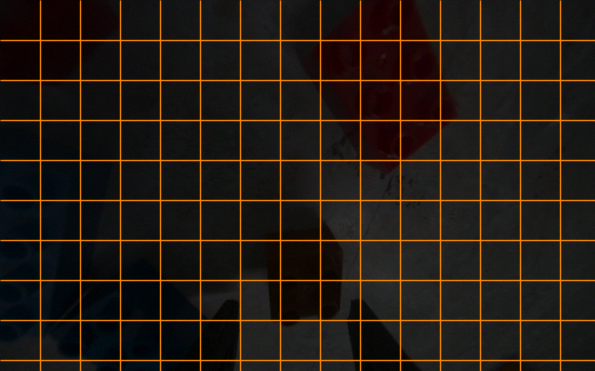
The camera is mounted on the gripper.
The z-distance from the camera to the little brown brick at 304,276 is nine centimetres.
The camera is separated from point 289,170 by nine centimetres.
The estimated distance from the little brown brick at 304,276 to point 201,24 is ten centimetres.
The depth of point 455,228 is twelve centimetres.
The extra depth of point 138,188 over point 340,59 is two centimetres.
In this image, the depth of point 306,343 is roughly thirteen centimetres.
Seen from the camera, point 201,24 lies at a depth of seven centimetres.
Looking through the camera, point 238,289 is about eleven centimetres away.
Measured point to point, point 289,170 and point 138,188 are six centimetres apart.
